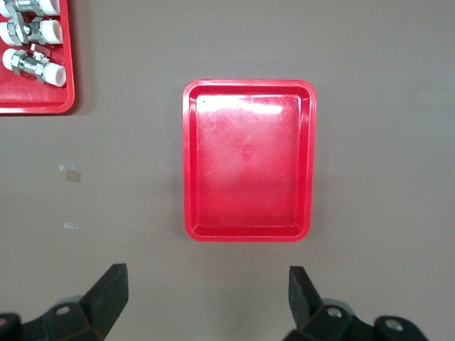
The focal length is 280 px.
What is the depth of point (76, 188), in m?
0.598
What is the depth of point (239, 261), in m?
0.619
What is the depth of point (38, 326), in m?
0.101
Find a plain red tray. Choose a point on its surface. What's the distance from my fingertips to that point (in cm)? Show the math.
Where the fingertips would meet: pixel (211, 271), depth ≈ 16.4 cm
Plain red tray: pixel (249, 128), depth ≈ 57.6 cm
Forward = object depth - fingertip depth = 57.6 - 16.4 = 41.2 cm
Right of the fingertips ≈ 5.2 cm
Down from the fingertips ≈ -15.1 cm
Straight-line distance = sqrt(forward^2 + right^2 + down^2) = sqrt(41.2^2 + 5.2^2 + (-15.1)^2) = 44.2 cm
